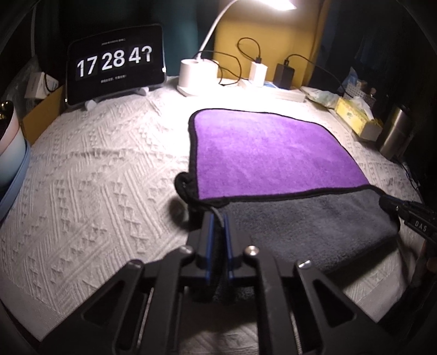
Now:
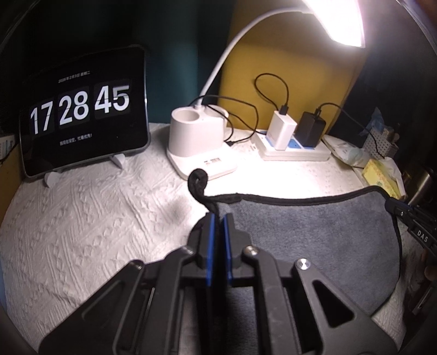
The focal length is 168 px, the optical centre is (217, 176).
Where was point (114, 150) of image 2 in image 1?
[141, 84]
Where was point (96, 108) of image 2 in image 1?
[130, 60]
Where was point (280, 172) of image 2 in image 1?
[258, 99]
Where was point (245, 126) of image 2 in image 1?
[233, 75]
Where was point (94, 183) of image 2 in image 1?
[126, 101]
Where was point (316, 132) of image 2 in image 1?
[287, 76]
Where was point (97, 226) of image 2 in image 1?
[128, 117]
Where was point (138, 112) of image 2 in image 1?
[158, 62]
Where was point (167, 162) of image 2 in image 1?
[177, 93]
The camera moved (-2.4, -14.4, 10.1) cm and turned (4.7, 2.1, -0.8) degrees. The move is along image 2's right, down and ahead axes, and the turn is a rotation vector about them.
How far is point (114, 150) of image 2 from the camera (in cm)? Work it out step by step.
In image 1: (141, 84)
Lens distortion: too large to triangulate
Estimated depth ≈ 22.3 cm
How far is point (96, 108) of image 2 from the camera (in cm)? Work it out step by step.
In image 1: (130, 60)
Lens distortion: too large to triangulate
Estimated depth ≈ 19.1 cm
